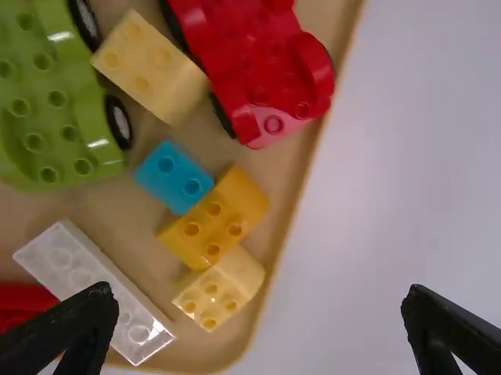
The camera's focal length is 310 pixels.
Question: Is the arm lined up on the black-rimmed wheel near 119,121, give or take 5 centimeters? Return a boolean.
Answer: False

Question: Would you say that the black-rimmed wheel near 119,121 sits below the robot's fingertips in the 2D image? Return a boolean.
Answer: False.

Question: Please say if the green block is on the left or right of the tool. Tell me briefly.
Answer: Easy: left.

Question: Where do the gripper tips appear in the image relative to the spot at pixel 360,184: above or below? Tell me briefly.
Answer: In the image, the gripper tips are below the spot at pixel 360,184.

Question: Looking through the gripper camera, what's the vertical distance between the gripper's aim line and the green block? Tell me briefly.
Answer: 2.9 centimeters up relative to the gripper axis.

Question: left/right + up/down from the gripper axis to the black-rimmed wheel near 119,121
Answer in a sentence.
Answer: It's 6.9 centimeters left and 3.7 centimeters up in the gripper's frame.

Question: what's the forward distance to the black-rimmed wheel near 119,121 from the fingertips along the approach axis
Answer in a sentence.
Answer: It's 8.1 centimeters.

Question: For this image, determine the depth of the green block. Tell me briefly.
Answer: Estimated at 14.4 centimeters.

